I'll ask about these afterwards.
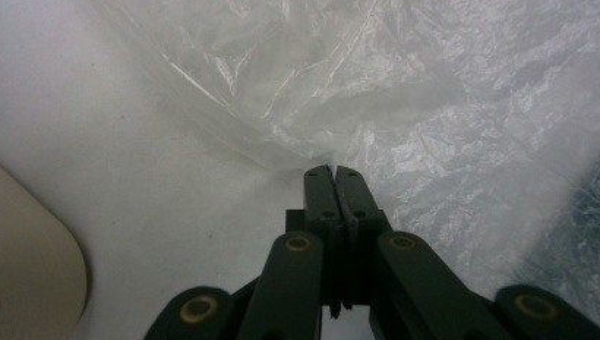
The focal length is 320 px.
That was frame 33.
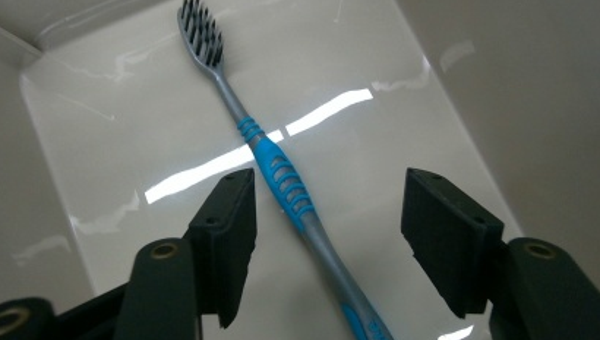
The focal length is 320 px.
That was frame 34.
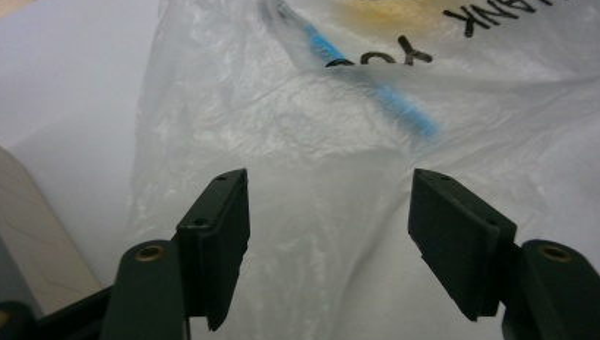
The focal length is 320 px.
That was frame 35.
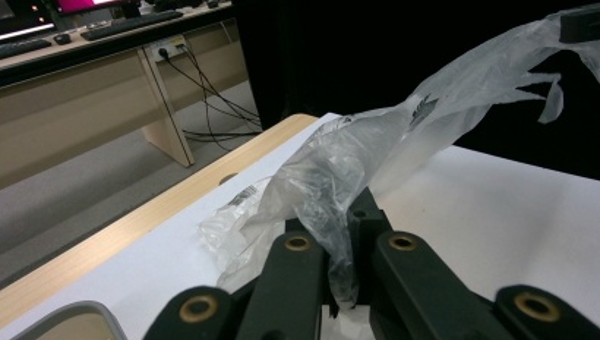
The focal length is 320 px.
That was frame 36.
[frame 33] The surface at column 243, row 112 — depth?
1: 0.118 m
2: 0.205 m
1: 0.118 m
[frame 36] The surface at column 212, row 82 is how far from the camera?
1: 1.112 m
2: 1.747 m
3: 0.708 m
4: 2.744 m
2: 1.747 m
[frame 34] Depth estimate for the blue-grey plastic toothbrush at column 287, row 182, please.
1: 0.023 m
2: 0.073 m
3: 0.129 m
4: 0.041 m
3: 0.129 m
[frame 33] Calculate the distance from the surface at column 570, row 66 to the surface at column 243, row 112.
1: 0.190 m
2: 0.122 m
2: 0.122 m
